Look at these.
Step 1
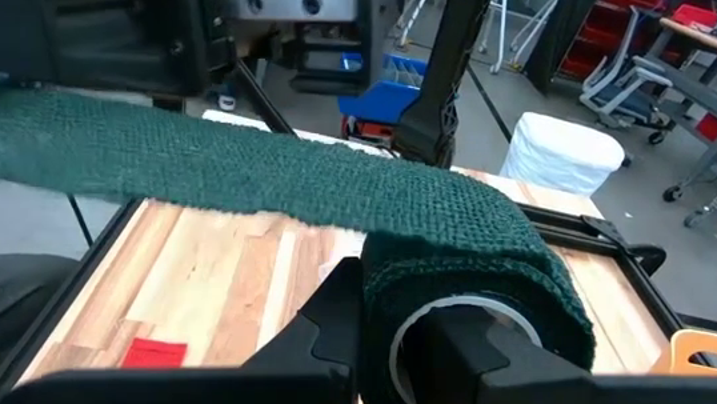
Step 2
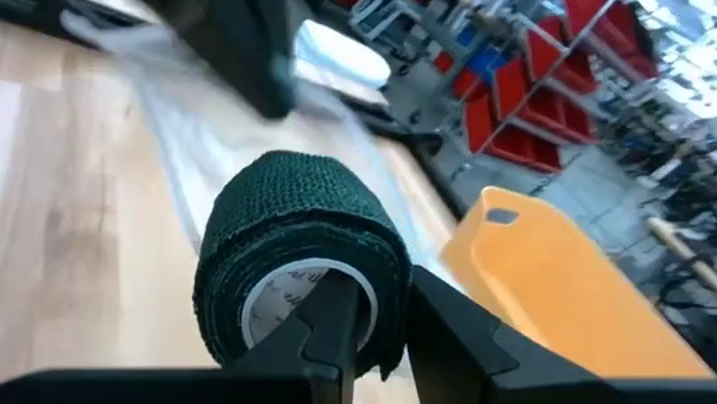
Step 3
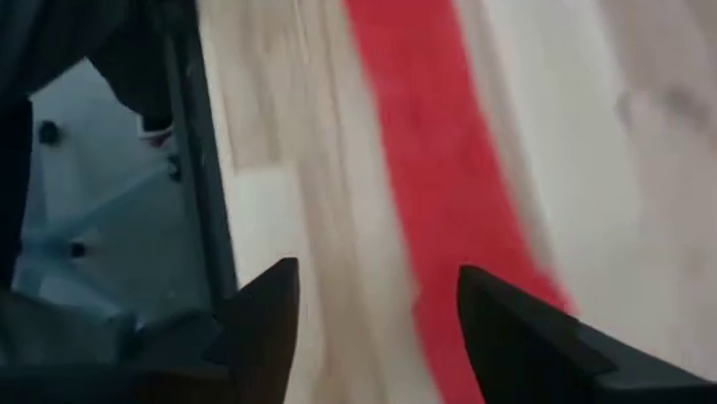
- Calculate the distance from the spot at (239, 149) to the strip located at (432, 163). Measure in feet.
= 0.3
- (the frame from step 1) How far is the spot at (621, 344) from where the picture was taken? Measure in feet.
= 1.8
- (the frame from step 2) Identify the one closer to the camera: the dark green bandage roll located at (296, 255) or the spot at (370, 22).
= dark green bandage roll located at (296, 255)
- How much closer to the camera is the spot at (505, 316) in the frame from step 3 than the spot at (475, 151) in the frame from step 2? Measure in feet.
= 10.1
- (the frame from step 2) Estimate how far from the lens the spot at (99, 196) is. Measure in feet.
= 1.0
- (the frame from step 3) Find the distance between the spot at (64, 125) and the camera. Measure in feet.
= 3.6
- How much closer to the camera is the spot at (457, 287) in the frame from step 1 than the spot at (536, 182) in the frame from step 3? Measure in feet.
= 0.4
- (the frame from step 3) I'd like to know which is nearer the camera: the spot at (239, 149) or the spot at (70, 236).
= spot at (239, 149)
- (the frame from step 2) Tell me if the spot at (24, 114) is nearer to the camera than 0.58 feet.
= no
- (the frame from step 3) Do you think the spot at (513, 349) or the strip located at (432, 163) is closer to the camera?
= spot at (513, 349)
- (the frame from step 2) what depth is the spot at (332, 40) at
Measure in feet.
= 6.0
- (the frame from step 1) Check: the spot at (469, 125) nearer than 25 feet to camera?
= yes
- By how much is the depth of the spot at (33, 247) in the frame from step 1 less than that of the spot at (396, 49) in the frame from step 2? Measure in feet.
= 7.7
